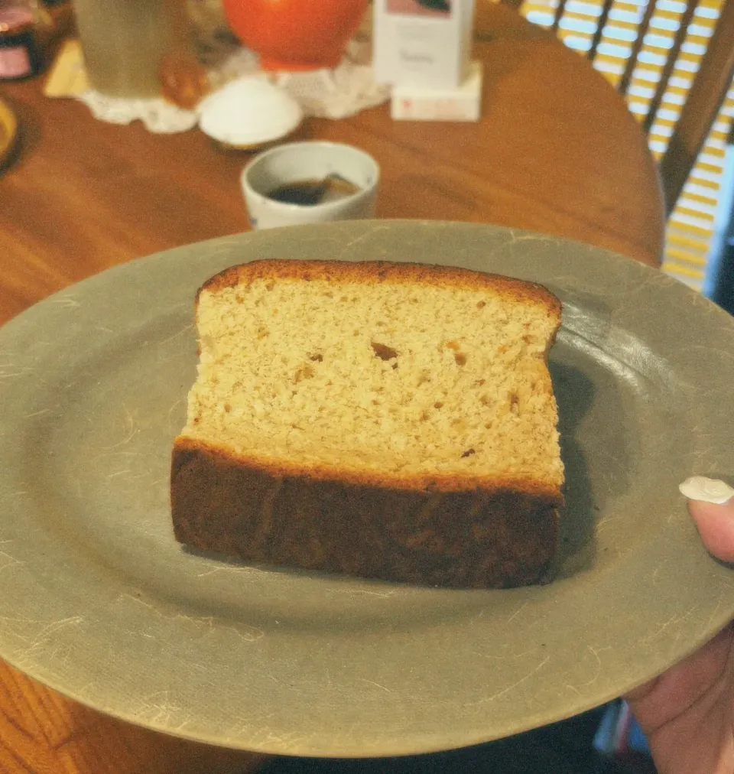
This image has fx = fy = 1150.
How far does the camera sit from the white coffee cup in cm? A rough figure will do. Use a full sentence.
From where the picture was taken, the white coffee cup is about 75 centimetres away.

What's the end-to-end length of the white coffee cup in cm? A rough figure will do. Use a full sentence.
The object referred to as the white coffee cup is roughly 9 centimetres long.

